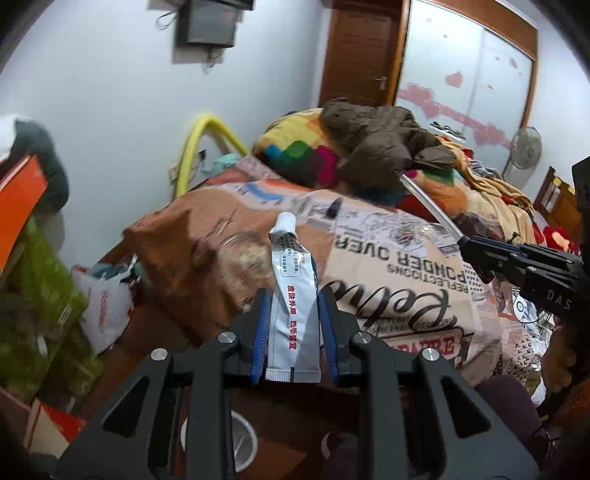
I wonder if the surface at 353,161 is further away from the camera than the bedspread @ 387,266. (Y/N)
Y
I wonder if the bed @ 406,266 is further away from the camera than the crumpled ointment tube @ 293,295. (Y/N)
Y
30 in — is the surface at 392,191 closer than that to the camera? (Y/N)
Y
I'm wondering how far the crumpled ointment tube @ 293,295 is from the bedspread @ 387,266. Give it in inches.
around 14.0 in
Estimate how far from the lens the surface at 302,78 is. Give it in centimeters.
around 212.7 cm
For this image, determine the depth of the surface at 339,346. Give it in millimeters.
around 75 mm
